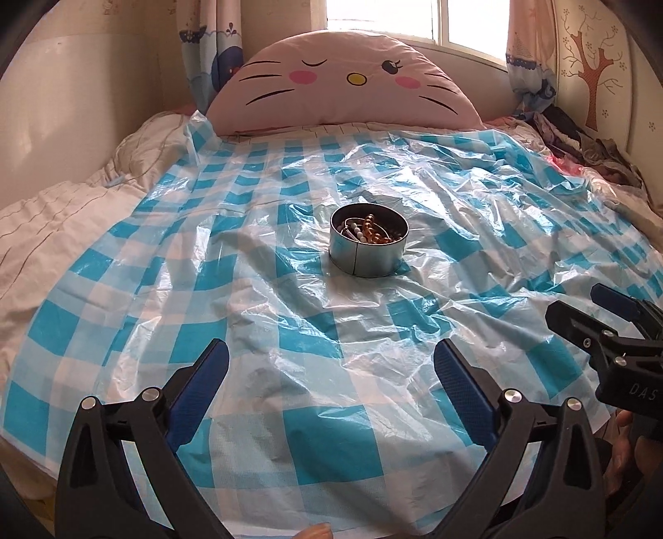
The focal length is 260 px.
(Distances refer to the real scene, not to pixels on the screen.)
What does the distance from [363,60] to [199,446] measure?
110.6 centimetres

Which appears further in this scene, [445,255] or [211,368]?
[445,255]

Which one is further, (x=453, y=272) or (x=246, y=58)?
(x=246, y=58)

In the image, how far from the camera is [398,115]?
80.5 cm

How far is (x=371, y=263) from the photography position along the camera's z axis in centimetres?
29.2

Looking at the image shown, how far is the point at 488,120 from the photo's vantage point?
102.0 cm

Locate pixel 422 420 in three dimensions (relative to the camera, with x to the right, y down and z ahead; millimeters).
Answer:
(66, 107, 151)

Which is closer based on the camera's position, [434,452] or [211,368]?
[211,368]

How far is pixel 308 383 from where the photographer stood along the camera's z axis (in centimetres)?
17.0

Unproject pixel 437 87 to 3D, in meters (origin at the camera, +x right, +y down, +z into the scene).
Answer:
(0.426, -0.720, 0.751)

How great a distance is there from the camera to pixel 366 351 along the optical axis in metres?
0.217

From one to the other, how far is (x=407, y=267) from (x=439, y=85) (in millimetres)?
921

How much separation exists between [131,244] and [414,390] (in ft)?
1.345

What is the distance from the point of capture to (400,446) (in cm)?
12.9

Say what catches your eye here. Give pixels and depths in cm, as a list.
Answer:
- crinkly checked plastic sheet [290,315]: 25.1 cm

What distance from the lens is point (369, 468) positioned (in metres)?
0.120

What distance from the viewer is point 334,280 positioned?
0.291 meters

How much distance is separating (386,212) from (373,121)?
687 mm
